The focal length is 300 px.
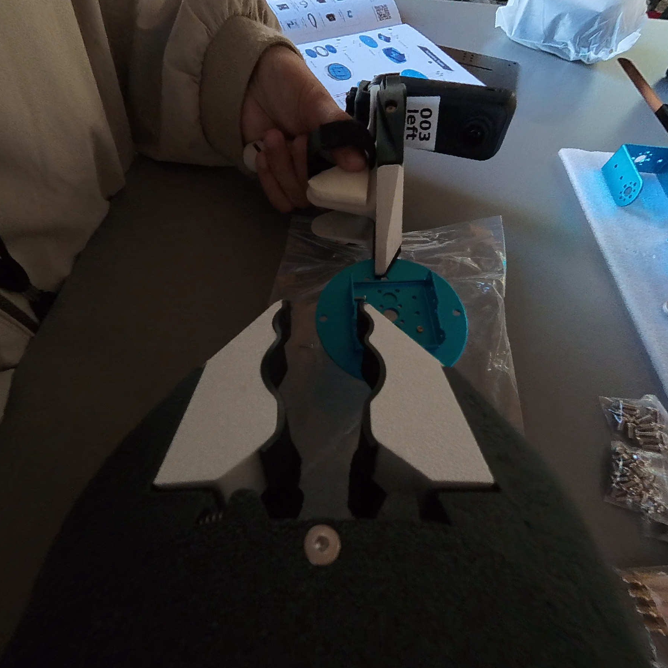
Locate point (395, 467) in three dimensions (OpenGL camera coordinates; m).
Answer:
(0.014, -0.030, -0.067)

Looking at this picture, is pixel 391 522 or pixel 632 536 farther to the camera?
pixel 632 536

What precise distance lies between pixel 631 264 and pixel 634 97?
0.309 m

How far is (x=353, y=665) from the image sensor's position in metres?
0.038

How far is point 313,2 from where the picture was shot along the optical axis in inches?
16.66

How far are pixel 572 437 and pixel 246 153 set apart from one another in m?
0.308

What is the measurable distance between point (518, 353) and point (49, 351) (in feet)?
1.073

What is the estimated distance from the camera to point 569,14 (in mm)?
405

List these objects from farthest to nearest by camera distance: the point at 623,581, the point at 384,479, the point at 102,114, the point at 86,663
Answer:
the point at 102,114 → the point at 623,581 → the point at 384,479 → the point at 86,663

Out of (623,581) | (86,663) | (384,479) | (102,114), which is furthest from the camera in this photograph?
(102,114)

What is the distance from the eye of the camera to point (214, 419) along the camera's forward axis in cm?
7.5

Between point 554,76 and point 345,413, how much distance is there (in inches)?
20.97

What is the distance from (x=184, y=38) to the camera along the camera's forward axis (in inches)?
8.92

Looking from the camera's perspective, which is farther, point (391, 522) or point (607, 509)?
point (607, 509)

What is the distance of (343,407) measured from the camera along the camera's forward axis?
0.643ft

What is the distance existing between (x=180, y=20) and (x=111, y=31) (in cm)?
6.1

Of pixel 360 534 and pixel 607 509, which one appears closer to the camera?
pixel 360 534

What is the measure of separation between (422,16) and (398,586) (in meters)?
0.693

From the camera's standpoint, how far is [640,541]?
17.2 cm

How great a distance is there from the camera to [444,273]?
0.245 meters

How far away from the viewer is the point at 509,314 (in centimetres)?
23.7

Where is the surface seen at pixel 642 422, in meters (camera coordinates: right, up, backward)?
(0.198, -0.058, -0.198)

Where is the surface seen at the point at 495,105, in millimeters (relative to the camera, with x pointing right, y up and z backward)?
(114, 161, -218)
